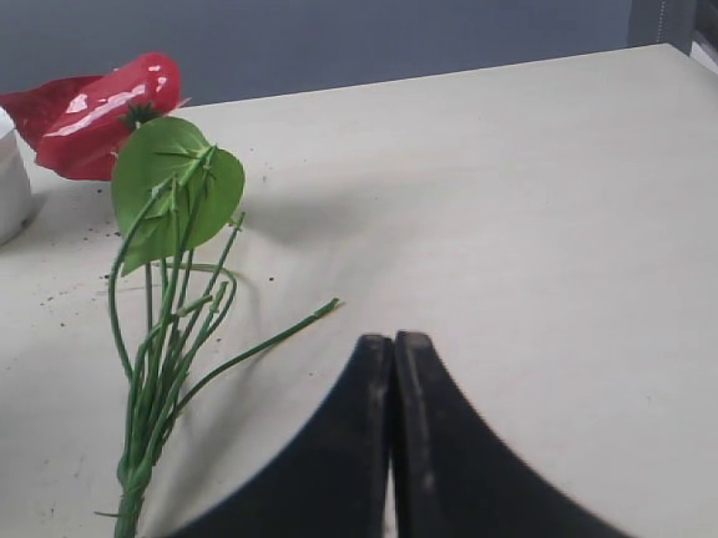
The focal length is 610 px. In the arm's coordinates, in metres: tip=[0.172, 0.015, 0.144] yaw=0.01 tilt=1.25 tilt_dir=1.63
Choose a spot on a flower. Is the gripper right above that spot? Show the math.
Flower: pixel (106, 115)
Spot straight below the gripper: below the picture
Error right in the picture ≈ -0.212 m
Error up in the picture ≈ 0.304 m
Picture right, in the arm's axes = (cos(yaw), sin(yaw)) = (cos(0.01), sin(0.01)) = (1.000, 0.010)
Picture up, in the arm's axes = (-sin(yaw), cos(yaw)) = (-0.010, 1.000)
Move = error right × picture right + error up × picture up = -0.212 × (1.000, 0.010) + 0.304 × (-0.010, 1.000) = (-0.215, 0.302) m
Goal = tip + move = (0.172, 0.015) + (-0.215, 0.302) = (-0.043, 0.317) m
Distance to move = √((-0.215)² + 0.302²) = 0.371 m
Lined up (within 0.02 m)? 0.371 ≥ 0.02, so no
